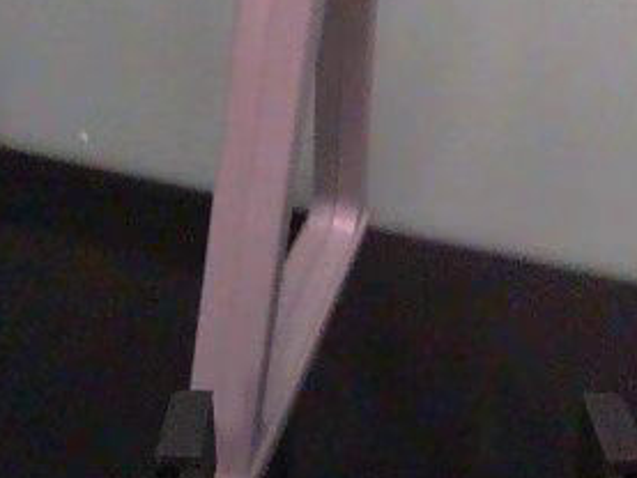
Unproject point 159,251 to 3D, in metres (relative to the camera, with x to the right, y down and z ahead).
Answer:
(-0.068, 0.005, 0.398)

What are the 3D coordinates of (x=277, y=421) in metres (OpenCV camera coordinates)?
(-0.013, 0.058, 0.301)

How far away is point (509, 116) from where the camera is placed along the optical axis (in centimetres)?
38.9

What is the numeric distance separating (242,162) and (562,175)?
0.636 feet

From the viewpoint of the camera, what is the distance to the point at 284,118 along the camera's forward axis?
9.67 inches

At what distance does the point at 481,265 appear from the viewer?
406mm

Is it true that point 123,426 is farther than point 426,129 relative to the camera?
No

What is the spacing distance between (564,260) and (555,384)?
0.086 meters

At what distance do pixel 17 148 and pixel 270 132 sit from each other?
0.264 meters

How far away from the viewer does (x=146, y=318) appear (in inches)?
14.27

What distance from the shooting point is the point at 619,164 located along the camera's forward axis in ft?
1.271

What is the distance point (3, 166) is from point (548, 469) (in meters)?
0.289

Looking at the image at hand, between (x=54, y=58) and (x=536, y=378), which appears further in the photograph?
(x=54, y=58)

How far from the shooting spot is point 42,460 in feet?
0.996

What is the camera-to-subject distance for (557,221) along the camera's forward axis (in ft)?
1.340

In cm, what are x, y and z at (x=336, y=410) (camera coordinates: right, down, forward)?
(0.7, 6.0, 32.9)

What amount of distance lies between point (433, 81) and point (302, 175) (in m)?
0.079

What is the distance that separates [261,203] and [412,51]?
16.0 centimetres

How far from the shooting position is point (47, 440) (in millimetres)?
311

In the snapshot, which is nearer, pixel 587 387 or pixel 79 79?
pixel 587 387

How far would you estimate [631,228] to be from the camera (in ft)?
1.315
